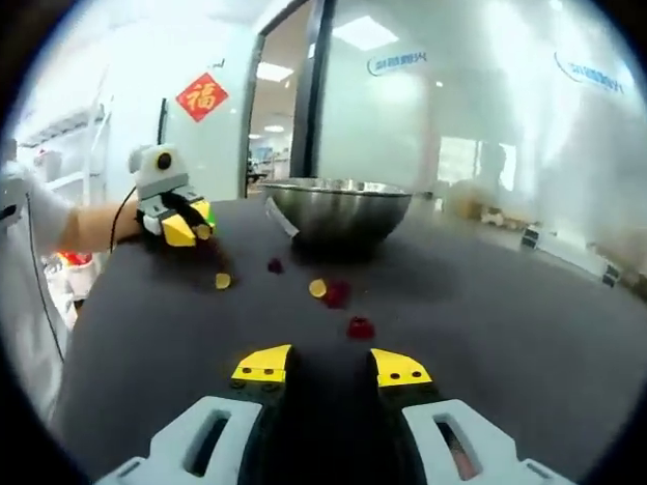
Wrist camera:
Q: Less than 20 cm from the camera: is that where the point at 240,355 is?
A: Yes
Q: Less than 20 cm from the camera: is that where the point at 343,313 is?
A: Yes
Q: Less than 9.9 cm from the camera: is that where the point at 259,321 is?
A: No
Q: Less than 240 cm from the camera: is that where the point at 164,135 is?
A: Yes
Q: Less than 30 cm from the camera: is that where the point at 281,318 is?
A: Yes
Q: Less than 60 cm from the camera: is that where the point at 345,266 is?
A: Yes
